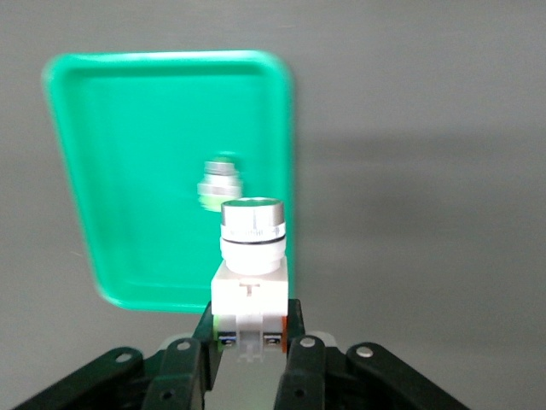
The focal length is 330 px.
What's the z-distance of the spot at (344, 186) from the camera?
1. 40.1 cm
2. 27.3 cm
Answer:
1
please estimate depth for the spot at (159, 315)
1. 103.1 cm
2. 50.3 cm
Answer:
2
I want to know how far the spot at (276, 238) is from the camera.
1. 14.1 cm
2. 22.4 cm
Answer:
1
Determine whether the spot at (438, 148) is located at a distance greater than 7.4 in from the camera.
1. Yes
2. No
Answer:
1
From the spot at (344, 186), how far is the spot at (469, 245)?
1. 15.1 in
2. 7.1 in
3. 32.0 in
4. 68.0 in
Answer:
2
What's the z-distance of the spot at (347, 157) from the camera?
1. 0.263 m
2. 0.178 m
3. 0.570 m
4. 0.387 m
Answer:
4
